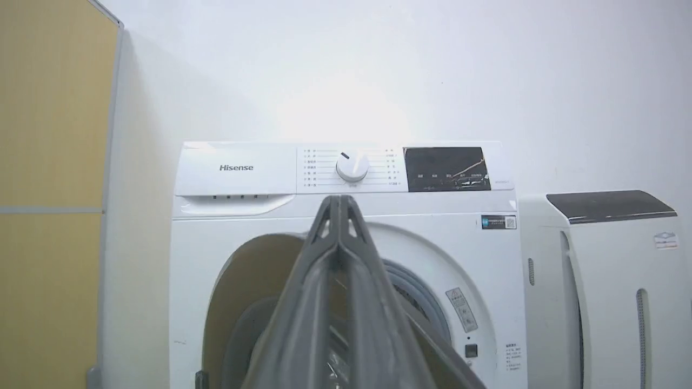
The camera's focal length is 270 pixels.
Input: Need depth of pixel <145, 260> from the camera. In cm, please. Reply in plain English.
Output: It's about 92.9 cm away.
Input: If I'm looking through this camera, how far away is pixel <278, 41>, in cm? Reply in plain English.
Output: I'd say 104.4 cm.
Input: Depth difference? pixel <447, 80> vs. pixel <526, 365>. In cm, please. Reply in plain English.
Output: About 60.2 cm.
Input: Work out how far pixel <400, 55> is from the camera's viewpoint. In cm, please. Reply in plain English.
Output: The camera is 105.5 cm from pixel <400, 55>.
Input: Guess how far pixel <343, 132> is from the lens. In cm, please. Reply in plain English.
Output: 101.1 cm from the camera.
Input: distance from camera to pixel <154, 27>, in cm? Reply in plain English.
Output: The depth is 102.6 cm.
